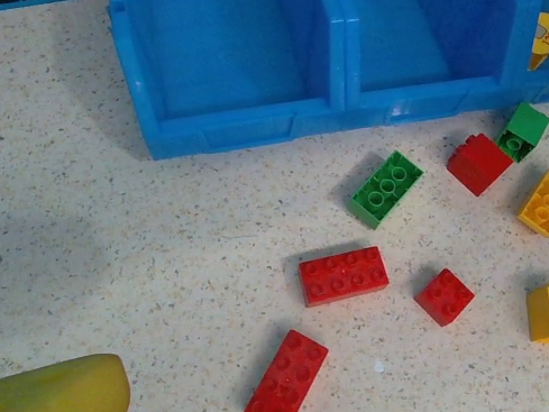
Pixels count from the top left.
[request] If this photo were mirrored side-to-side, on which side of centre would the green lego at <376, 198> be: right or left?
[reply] left
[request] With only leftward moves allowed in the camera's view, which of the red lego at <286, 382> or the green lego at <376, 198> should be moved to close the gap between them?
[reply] the green lego
